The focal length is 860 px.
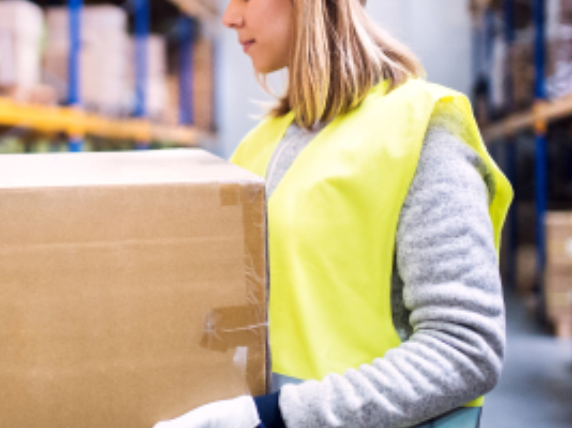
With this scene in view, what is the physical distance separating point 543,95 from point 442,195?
24.3ft

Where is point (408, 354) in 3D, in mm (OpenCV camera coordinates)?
(175, 204, 1329)

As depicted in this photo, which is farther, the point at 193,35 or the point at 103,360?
the point at 193,35

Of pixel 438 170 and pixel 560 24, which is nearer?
pixel 438 170

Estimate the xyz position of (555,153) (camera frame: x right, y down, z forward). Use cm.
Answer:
(384, -91, 1301)

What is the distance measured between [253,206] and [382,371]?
0.31m

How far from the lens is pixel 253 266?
1271 mm

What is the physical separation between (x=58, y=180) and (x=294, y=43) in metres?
0.55

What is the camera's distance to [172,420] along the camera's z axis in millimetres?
1257

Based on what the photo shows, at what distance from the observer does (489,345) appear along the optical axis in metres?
1.34

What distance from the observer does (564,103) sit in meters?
7.13

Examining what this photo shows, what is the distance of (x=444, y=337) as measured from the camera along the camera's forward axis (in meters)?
1.32

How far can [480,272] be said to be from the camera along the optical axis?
1.34 m

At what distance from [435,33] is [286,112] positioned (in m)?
12.5

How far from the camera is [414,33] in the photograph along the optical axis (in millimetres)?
13663

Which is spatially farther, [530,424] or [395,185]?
[530,424]

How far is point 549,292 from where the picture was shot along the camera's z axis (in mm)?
8685

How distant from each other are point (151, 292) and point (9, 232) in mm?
219

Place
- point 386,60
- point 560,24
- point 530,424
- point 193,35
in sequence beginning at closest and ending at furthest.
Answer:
1. point 386,60
2. point 530,424
3. point 560,24
4. point 193,35

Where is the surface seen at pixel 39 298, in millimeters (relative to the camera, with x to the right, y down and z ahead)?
(-348, 120, 1198)

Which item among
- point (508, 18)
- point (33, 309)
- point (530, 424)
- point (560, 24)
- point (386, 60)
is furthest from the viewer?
point (508, 18)

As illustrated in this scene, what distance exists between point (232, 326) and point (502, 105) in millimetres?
9751

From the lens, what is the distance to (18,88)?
21.0ft
